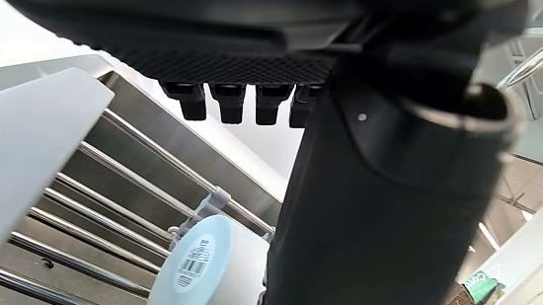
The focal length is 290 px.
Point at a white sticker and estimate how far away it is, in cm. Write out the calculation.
Pixel: (193, 264)
Opposite edges: (178, 292), (209, 235)
Size in pixels = √((209 - 178)² + (292 - 235)²) = 65 px
Real size ≈ 3.8 cm
Depth = focal length × real size / size in pixels = 290 × 3.8 / 65 = 17.0 cm
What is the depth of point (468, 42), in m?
0.047
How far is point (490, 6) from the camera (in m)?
0.044
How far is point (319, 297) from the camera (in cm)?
5.8
